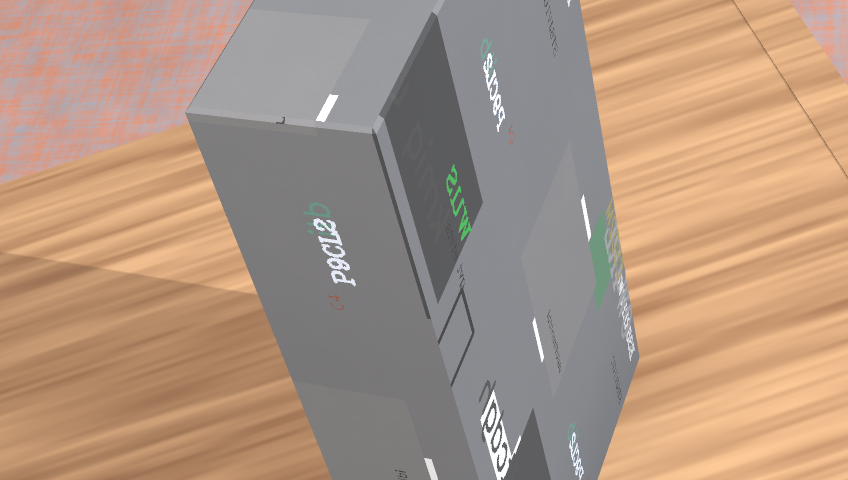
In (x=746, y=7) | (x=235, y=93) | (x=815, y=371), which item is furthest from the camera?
(x=746, y=7)

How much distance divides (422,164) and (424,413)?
0.061m

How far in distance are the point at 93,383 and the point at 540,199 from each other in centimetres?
18.3

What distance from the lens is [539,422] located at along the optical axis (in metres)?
0.391

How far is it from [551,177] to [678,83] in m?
0.173

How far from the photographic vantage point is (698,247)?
0.491m

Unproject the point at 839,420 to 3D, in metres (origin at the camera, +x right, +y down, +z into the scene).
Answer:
(0.105, 0.046, 0.442)

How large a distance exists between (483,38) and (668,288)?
0.173 m

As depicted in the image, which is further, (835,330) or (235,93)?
(835,330)

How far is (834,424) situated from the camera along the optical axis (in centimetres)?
44.2

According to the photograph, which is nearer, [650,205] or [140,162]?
[650,205]

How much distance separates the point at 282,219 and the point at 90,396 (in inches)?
7.97

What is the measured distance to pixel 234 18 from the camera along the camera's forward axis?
1133 mm

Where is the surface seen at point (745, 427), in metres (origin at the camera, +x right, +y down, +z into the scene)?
(0.082, 0.048, 0.446)

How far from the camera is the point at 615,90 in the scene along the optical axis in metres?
0.541

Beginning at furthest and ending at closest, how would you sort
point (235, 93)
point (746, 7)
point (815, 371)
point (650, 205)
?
point (746, 7)
point (650, 205)
point (815, 371)
point (235, 93)

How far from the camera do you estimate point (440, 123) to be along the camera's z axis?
31.2 centimetres

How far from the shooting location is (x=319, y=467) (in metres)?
0.464

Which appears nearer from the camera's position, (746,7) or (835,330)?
(835,330)

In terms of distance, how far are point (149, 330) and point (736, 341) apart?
6.67 inches

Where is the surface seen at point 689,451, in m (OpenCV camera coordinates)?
(0.068, 0.054, 0.445)

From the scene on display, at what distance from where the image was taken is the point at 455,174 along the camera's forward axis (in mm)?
323

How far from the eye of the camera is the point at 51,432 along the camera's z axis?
1.611 feet
